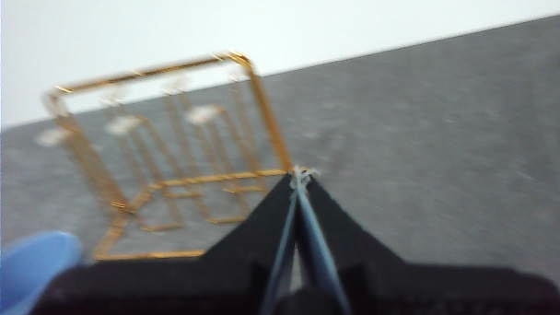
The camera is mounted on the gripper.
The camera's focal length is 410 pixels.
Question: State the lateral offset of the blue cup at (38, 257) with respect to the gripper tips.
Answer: 203 mm left

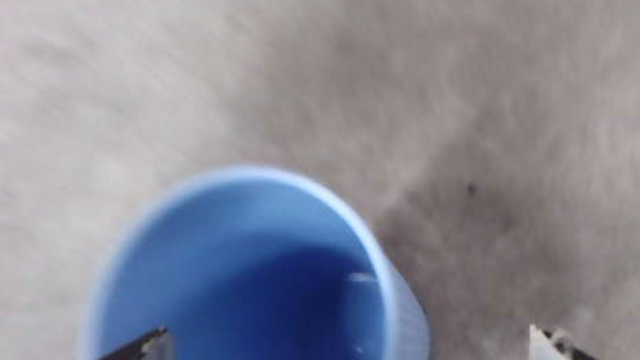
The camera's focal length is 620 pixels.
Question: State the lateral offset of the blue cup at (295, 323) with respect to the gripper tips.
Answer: 27 mm left

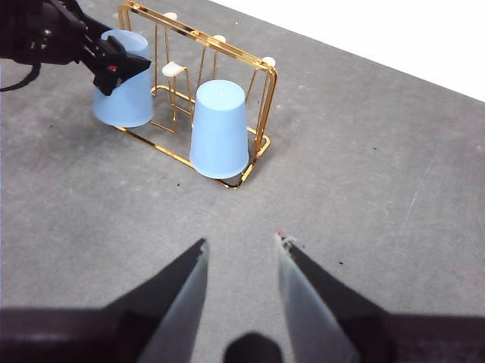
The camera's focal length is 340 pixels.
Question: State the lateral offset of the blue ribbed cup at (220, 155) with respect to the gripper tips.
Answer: 34 mm left

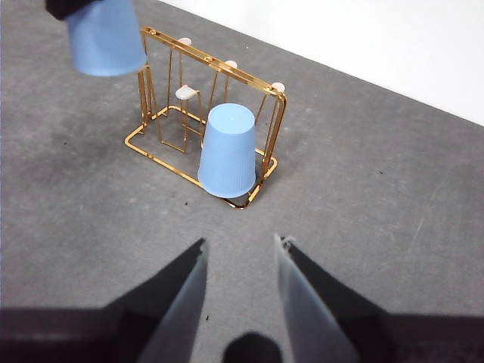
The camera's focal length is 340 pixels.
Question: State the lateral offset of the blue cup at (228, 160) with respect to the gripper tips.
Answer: 24 mm left

